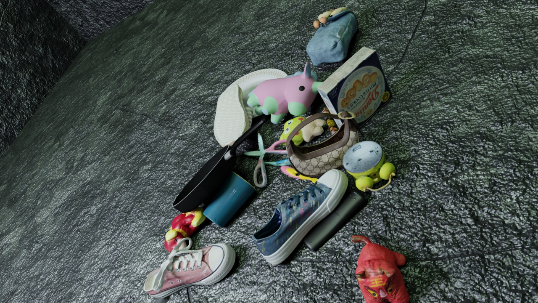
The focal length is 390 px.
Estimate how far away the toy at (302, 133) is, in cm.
96.4
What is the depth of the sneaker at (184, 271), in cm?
84.5
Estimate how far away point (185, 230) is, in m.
0.921
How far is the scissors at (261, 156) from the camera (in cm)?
96.9
